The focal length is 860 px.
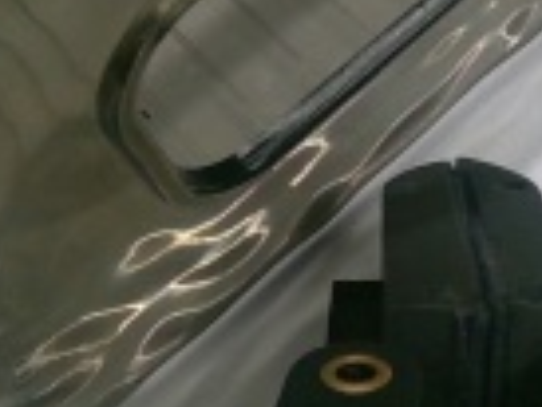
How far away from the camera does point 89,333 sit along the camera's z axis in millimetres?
95

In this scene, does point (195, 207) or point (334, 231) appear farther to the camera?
point (334, 231)

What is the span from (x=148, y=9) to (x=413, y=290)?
0.03m

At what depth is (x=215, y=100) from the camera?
0.13 metres

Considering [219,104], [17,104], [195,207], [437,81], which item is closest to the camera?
[17,104]

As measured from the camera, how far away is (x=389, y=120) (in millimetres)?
104

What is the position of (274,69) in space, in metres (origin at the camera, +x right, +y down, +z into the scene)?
(0.001, -0.021, 0.131)

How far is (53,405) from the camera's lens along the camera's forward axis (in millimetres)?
105

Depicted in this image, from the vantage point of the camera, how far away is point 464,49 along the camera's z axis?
10.7 cm

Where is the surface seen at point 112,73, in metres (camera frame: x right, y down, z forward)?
(-0.011, -0.010, 0.064)

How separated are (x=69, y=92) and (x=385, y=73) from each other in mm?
43

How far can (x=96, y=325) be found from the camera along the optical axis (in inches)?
3.74

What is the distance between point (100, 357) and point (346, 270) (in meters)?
0.04

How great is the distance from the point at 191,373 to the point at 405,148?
4.3 cm

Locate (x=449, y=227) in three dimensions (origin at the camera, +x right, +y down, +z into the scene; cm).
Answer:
(1.8, 0.2, 8.5)

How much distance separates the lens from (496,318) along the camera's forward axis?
0.07 meters

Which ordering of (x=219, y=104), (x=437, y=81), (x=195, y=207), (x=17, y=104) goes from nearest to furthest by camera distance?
(x=17, y=104) < (x=195, y=207) < (x=437, y=81) < (x=219, y=104)

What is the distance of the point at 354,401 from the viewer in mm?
68

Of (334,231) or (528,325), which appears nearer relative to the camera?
(528,325)

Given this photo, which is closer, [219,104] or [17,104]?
[17,104]

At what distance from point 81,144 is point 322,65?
0.223 feet

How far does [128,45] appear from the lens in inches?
2.48

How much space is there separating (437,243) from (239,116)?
54 millimetres
